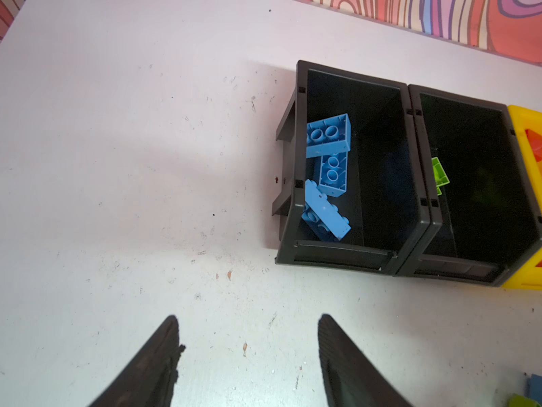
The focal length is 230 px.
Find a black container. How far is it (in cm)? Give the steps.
Position in the image: (383, 202)
Edges: (344, 268), (362, 75)
Size in the image = √((362 - 344)² + (268 - 75)²) = 194 px
Real size ≈ 18.1 cm
Distance from the camera = focal length × real size / size in the image = 230 × 18.1 / 194 = 21.5 cm
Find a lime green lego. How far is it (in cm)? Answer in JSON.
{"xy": [444, 180], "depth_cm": 26.8}
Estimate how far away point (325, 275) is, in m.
0.246
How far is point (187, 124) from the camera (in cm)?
27.6
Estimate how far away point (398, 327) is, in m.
0.242
